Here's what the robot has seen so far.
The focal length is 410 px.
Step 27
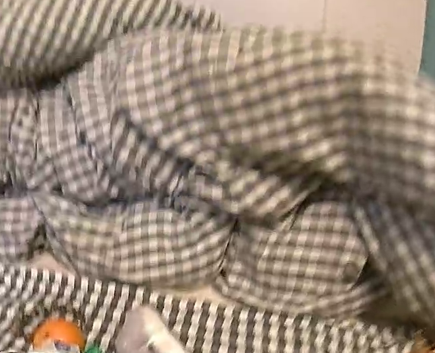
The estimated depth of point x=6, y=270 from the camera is 50 centimeters.
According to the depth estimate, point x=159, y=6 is 56 centimeters from the camera.
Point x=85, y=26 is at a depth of 51 centimeters.
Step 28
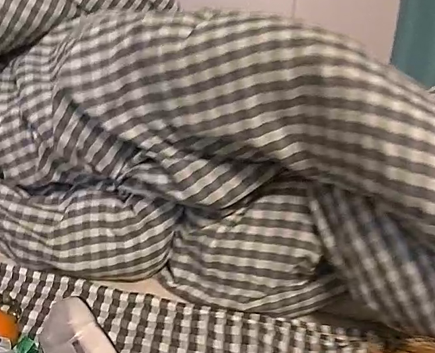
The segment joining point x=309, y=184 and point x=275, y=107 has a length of 10 centimeters.
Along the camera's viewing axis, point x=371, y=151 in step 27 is 38 centimeters out.
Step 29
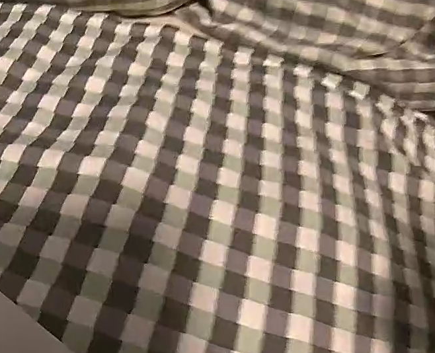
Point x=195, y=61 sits 24 centimeters from the camera.
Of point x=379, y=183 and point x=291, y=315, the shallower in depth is point x=291, y=315.
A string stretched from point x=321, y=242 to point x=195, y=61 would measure 13 centimeters.
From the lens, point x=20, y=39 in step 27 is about 46 centimeters away.
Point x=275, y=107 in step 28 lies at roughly 38 centimeters from the camera.
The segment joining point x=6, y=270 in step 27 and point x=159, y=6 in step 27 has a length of 44 centimeters.
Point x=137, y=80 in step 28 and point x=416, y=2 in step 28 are 121 centimeters apart.
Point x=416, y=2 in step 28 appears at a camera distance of 118 centimeters.
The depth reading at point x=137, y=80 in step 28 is 40 centimeters.
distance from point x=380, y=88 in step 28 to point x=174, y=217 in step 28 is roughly 27 centimeters
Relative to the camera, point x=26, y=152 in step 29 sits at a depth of 17 centimeters.
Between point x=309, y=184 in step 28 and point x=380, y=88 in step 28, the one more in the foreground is point x=380, y=88 in step 28.
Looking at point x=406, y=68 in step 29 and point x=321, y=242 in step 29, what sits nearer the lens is point x=321, y=242 in step 29.
